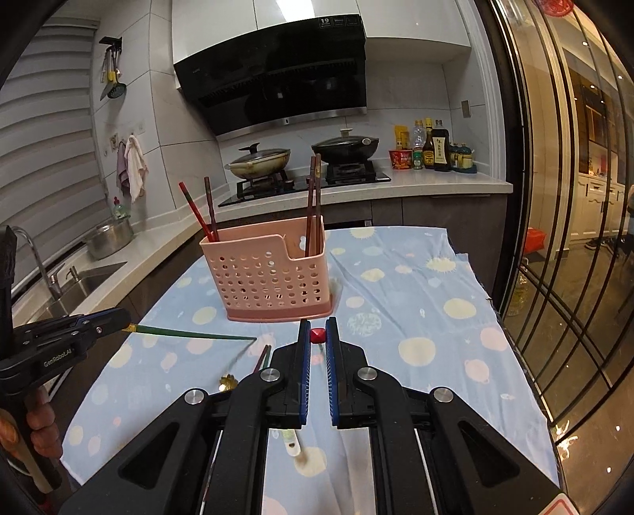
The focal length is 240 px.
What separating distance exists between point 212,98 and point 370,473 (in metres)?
1.473

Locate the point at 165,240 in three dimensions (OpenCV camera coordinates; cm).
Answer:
(-52.8, -8.9, 72.9)

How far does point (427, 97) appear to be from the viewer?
1099 millimetres

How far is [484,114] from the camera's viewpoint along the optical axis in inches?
31.05

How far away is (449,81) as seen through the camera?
38.61 inches

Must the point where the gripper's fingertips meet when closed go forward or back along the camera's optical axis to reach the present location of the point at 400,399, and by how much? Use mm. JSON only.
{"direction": "back", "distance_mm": 63}

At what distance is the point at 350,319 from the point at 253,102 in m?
1.258

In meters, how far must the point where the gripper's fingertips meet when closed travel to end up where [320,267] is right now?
0.222

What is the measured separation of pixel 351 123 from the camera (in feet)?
4.039

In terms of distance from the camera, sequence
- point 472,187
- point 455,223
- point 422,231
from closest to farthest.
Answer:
point 422,231
point 472,187
point 455,223

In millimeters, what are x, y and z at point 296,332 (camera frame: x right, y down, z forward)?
(-34, 100, 362)

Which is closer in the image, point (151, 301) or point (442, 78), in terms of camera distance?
point (151, 301)

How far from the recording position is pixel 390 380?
0.249 ft

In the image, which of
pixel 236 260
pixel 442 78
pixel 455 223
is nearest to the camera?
pixel 236 260

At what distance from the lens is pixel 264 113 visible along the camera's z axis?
114.8 centimetres

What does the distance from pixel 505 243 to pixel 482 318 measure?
88.0cm

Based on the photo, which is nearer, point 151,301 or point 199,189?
point 151,301

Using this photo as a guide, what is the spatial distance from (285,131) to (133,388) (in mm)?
1410

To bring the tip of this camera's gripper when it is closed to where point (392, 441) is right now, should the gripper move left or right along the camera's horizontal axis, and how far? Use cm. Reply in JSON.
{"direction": "right", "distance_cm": 1.9}

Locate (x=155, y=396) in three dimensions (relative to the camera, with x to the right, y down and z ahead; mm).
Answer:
(-237, 189, 261)

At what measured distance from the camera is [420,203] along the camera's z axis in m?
0.866

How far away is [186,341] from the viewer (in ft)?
1.196

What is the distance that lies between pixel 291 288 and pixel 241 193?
2.953 feet

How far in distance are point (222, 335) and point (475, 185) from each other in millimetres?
992

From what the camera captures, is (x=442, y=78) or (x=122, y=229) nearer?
(x=122, y=229)

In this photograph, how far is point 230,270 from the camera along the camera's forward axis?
35.4cm

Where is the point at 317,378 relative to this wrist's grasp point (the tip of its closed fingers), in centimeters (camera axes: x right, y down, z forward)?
(-0.2, 10.1, 15.0)
